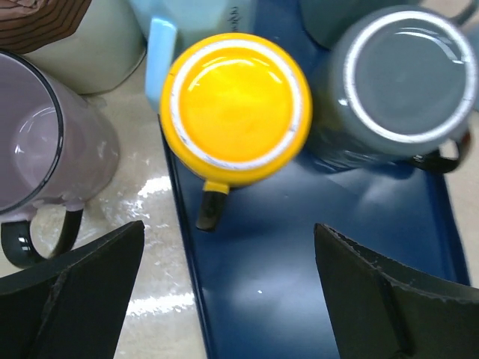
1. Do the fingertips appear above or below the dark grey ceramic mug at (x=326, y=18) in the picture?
below
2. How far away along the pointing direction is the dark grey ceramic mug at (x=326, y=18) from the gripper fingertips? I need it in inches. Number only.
5.9
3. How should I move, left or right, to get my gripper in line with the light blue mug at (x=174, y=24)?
left
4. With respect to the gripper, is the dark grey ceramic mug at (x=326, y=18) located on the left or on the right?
right
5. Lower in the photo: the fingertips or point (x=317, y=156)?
the fingertips
